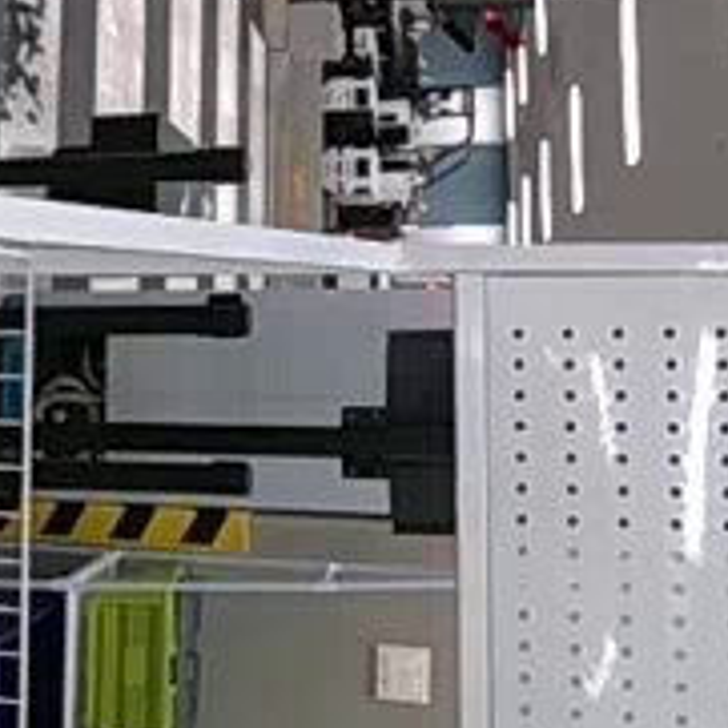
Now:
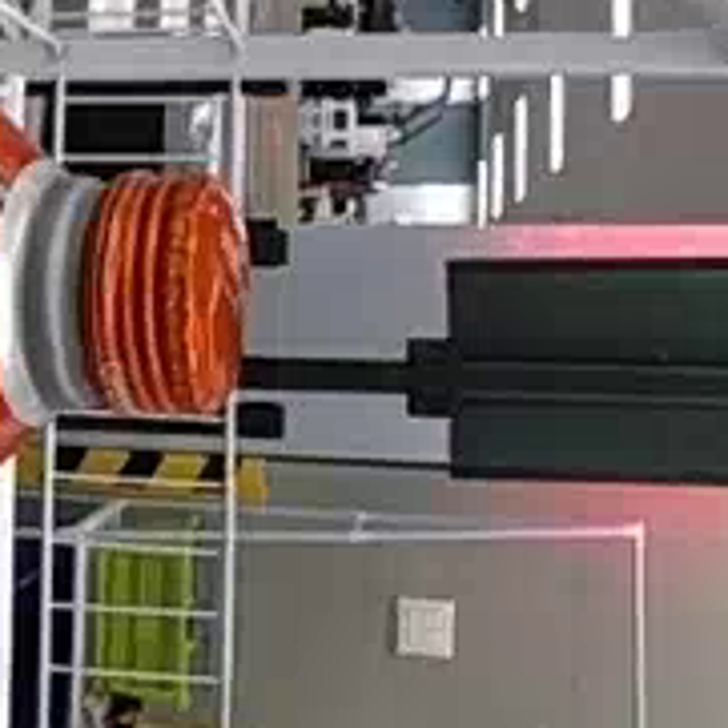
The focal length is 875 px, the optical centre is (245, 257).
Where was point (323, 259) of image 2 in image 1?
[291, 327]
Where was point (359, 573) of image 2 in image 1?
[340, 620]
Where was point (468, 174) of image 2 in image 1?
[498, 215]
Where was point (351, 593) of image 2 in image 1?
[333, 639]
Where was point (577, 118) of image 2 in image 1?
[595, 160]
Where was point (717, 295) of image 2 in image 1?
hidden
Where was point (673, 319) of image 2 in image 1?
hidden
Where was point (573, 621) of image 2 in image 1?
hidden
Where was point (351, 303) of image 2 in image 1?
[328, 364]
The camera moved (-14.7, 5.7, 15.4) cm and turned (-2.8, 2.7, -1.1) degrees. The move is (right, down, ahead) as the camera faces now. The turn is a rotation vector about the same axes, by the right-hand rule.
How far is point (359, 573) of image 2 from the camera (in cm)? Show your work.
Match in image 1: (340, 620)
Lens distortion: small
Corrected for the turn = (340, 620) rotated by (2.8, -2.7, 1.1) degrees = (291, 571)
Disparity in x = 291 - 359 = -68 px
Pixels from centre = 291 - 245 = 46 px
Depth = (focal length * move right - pixels from centre * move ahead) / disparity = (875 * (-14.7) - 46 * 15.4) / (-68) = (-12862.5 - 708.4) / (-68) = -13570.9 / (-68) = 199.6 cm
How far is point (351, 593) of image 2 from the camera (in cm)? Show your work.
Match in image 1: (333, 639)
Lens distortion: small
Corrected for the turn = (333, 639) rotated by (2.8, -2.7, 1.1) degrees = (283, 589)
Disparity in x = 283 - 351 = -68 px
Pixels from centre = 283 - 245 = 38 px
Depth = (focal length * move right - pixels from centre * move ahead) / disparity = (875 * (-14.7) - 38 * 15.4) / (-68) = (-12862.5 - 585.2) / (-68) = -13447.7 / (-68) = 197.8 cm
